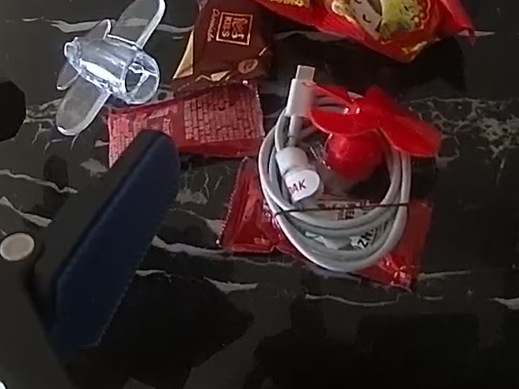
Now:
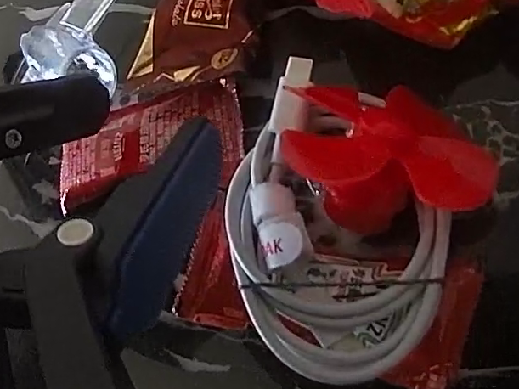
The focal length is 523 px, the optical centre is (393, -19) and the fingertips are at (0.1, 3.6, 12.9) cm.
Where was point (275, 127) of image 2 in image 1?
[290, 112]
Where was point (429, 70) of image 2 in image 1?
[393, 76]
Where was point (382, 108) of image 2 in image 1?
[364, 99]
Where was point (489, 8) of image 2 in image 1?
[434, 36]
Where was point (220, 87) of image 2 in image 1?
[244, 86]
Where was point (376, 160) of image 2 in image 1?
[366, 129]
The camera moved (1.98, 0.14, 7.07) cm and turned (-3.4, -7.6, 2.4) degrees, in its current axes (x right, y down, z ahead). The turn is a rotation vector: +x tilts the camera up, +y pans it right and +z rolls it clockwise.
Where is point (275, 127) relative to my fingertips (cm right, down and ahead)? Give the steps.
Same point in image 1: (290, 112)
Lens distortion: small
With the camera's turn undone = (290, 112) rotated by (3.4, 7.6, -2.4) degrees = (366, 80)
Disparity in x = 366 - 275 = 91 px
Pixels from centre = 366 - 393 = -27 px
Depth = (focal length * move right - pixels from centre * move ahead) / disparity = (523 * 1.98 - (-27) * 7.07) / 91 = (1035.54 - (-190.89)) / 91 = 1226.43 / 91 = 13.5 cm
Right of the camera: about -3.2 cm
Down from the camera: about 3.9 cm
From the fingertips = (right, down, depth) - fingertips = (-3.2, 3.9, 13.5) - (0.1, 3.6, 12.9) = (-3.3, 0.3, 0.6) cm
Would closing now pinch that exact spot? maybe
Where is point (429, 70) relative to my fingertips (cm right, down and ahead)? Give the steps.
Same point in image 1: (393, 76)
Lens distortion: small
With the camera's turn undone = (393, 76) rotated by (3.4, 7.6, -2.4) degrees = (466, 43)
Disparity in x = 466 - 429 = 37 px
Pixels from centre = 466 - 393 = 73 px
Depth = (focal length * move right - pixels from centre * move ahead) / disparity = (523 * 1.98 - 73 * 7.07) / 37 = (1035.54 - 516.11) / 37 = 519.43 / 37 = 14.0 cm
Right of the camera = (x - centre x) * depth / focal length = (429 - 393) * 14.0 / 523 = 1.0 cm
Down from the camera = (y - centre y) * depth / focal length = (70 - (-19)) * 14.0 / 523 = 2.4 cm
From the fingertips = (right, down, depth) - fingertips = (1.0, 2.4, 14.0) - (0.1, 3.6, 12.9) = (0.9, -1.2, 1.1) cm
Would closing now pinch that exact spot? no
